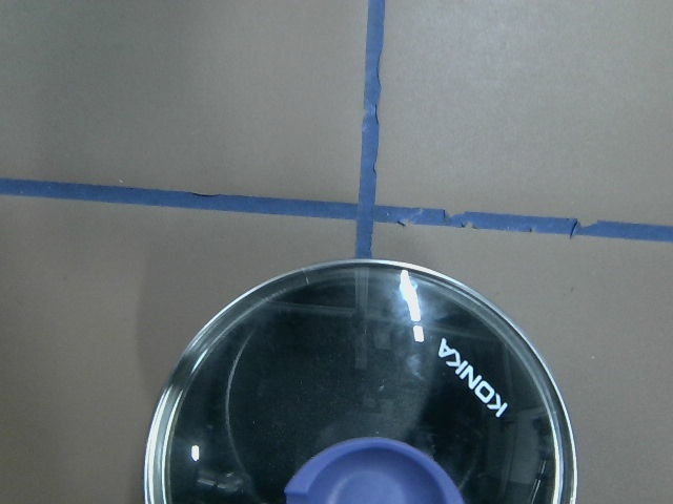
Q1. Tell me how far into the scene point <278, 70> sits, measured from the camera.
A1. 11.6in

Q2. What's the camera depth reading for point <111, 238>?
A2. 11.4in

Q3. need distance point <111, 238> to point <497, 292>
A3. 9.1in

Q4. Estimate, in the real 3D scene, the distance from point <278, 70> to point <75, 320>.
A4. 7.5in

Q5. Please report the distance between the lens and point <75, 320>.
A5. 11.3in

